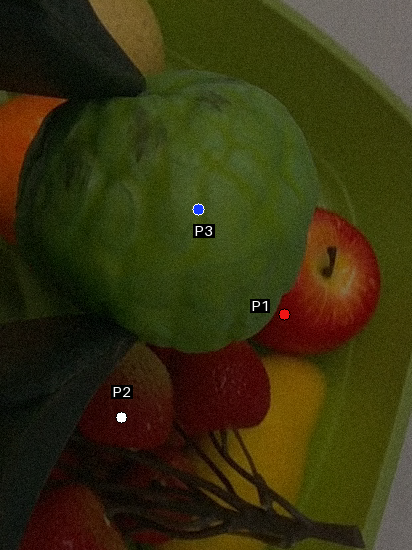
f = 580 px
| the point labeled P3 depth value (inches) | 5 |
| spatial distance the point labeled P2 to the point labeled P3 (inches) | 5 |
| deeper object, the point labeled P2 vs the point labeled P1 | point labeled P1 |
